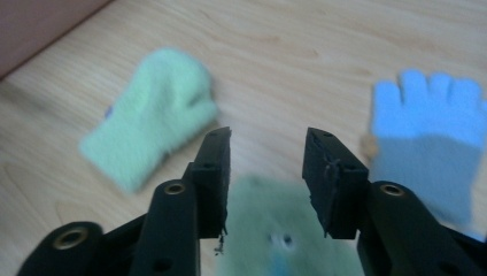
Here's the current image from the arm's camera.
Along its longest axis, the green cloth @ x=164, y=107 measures 10.5cm.
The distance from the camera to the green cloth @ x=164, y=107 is 18.5cm.
